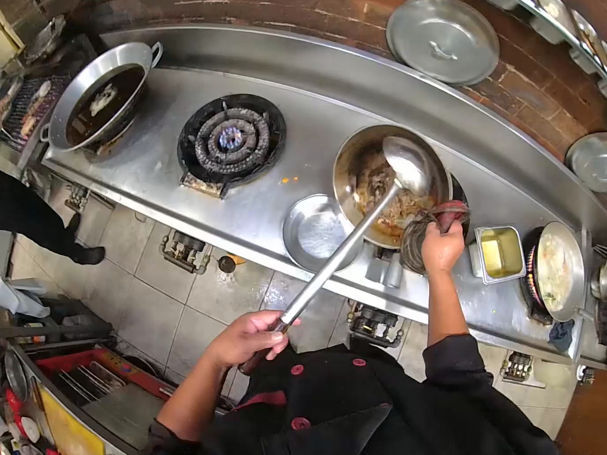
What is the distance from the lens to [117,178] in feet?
2.421

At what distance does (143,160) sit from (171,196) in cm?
19.1

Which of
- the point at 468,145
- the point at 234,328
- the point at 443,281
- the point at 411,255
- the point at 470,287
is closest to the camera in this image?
the point at 234,328

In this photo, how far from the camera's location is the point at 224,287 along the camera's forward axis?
1411mm

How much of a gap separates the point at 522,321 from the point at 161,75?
5.317 ft

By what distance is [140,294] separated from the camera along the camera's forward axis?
1400 mm

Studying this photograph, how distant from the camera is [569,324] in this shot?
22.66 inches

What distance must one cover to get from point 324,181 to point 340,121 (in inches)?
8.83

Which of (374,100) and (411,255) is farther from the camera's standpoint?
(374,100)

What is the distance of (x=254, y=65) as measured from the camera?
0.822 meters

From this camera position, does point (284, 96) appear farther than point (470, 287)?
Yes

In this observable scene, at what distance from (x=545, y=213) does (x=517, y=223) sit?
0.686 ft

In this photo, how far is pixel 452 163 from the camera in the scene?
73.7 centimetres

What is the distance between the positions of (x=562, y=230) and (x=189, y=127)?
133.3cm

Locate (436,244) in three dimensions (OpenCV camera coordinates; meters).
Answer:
(0.241, 0.028, 0.451)

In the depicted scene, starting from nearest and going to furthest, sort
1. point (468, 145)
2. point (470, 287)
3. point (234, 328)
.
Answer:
point (234, 328) < point (470, 287) < point (468, 145)

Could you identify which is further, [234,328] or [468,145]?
[468,145]

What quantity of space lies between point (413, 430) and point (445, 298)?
0.246 meters

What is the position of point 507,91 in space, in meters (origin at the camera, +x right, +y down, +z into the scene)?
(0.581, -0.420, 0.552)

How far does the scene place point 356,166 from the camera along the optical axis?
0.621 meters

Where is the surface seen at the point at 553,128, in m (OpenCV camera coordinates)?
(0.772, -0.340, 0.538)

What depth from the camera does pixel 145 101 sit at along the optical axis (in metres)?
0.815

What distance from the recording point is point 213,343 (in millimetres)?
369
